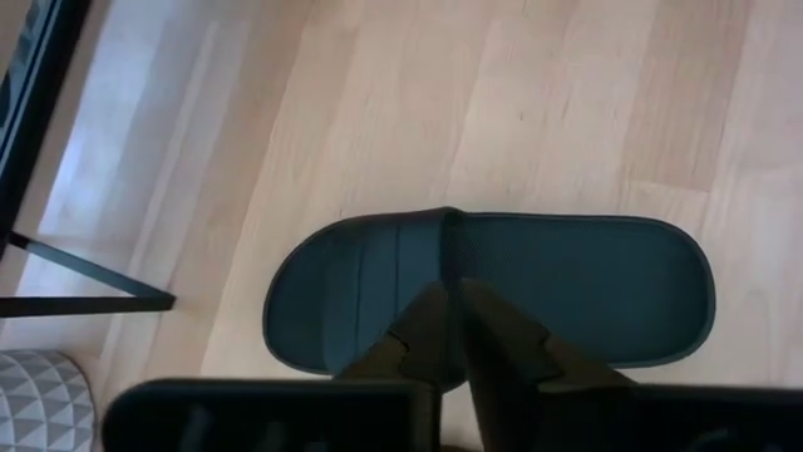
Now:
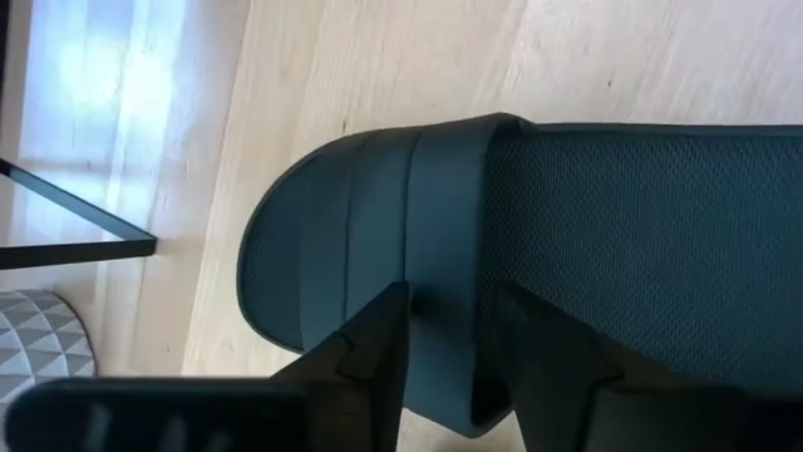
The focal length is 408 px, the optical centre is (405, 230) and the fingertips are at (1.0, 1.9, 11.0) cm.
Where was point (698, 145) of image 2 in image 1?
[560, 225]
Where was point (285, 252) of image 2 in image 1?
[305, 296]
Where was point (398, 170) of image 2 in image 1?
[391, 241]
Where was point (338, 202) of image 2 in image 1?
[353, 258]
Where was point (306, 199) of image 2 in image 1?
[329, 258]
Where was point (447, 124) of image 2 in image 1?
[415, 213]
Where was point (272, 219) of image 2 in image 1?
[296, 274]
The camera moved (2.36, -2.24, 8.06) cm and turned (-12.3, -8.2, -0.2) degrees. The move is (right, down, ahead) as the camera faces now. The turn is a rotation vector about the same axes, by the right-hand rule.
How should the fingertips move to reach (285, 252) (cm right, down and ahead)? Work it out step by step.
In image 1: (305, 296)
Lens distortion: small
With the camera's turn undone = (305, 296) rotated by (12.3, 8.2, 0.2) degrees = (366, 207)
Shift in x = 366 - 285 = 81 px
Pixels from centre = 366 - 405 = -39 px
Depth = (focal length * move right - pixels from centre * move ahead) / shift = (408 * 2.36 - (-39) * 8.06) / 81 = (962.88 - (-314.34)) / 81 = 1277.22 / 81 = 15.8 cm
Right of the camera = (x - centre x) * depth / focal length = (285 - 405) * 15.8 / 408 = -4.6 cm
Down from the camera = (y - centre y) * depth / focal length = (252 - 230) * 15.8 / 408 = 0.9 cm
From the fingertips = (right, down, depth) - fingertips = (-4.6, 0.9, 15.8) - (1.0, 1.9, 11.0) = (-5.6, -1.0, 4.8) cm
Is that point where the fingertips would close? no
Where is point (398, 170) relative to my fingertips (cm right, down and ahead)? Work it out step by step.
In image 1: (391, 241)
Lens distortion: small
With the camera's turn undone = (391, 241) rotated by (12.3, 8.2, 0.2) degrees = (450, 152)
Shift in x = 450 - 398 = 52 px
Pixels from centre = 450 - 405 = 45 px
Depth = (focal length * move right - pixels from centre * move ahead) / shift = (408 * 2.36 - 45 * 8.06) / 52 = (962.88 - 362.7) / 52 = 600.18 / 52 = 11.5 cm
Right of the camera = (x - centre x) * depth / focal length = (398 - 405) * 11.5 / 408 = -0.2 cm
Down from the camera = (y - centre y) * depth / focal length = (170 - 230) * 11.5 / 408 = -1.7 cm
From the fingertips = (right, down, depth) - fingertips = (-0.2, -1.7, 11.5) - (1.0, 1.9, 11.0) = (-1.2, -3.6, 0.5) cm
Is that point where the fingertips would close? no
